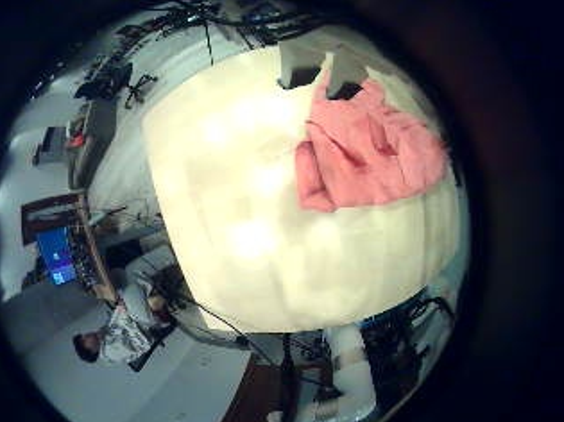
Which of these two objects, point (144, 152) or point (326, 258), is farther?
point (144, 152)

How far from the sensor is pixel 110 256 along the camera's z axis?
1.805ft

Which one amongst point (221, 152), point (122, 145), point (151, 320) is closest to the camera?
point (221, 152)

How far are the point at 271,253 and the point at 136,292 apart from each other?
1.00 m

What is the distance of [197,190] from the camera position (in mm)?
258

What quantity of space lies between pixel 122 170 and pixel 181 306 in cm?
216.7

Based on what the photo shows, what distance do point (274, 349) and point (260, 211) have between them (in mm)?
737

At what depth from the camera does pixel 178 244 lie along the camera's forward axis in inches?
10.50

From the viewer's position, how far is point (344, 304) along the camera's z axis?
0.914ft

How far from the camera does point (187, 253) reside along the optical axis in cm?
26.8

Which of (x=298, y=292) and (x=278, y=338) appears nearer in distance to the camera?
(x=298, y=292)

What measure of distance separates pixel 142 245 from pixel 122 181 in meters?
1.06

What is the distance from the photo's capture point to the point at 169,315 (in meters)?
0.61

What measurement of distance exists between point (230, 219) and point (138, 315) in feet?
3.36

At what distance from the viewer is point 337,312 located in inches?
10.98

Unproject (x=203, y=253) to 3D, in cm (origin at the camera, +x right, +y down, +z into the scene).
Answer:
(-18.3, 9.9, 26.8)

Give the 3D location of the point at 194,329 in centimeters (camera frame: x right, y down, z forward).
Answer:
(-106.9, 165.3, 109.5)

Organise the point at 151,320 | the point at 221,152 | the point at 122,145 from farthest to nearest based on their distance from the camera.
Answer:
the point at 122,145, the point at 151,320, the point at 221,152

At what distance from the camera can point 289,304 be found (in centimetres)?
27.6

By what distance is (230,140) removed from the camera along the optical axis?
0.25m

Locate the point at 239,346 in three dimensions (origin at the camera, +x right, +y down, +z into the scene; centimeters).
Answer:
(-36.6, 164.2, 106.9)

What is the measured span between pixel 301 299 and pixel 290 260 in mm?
104
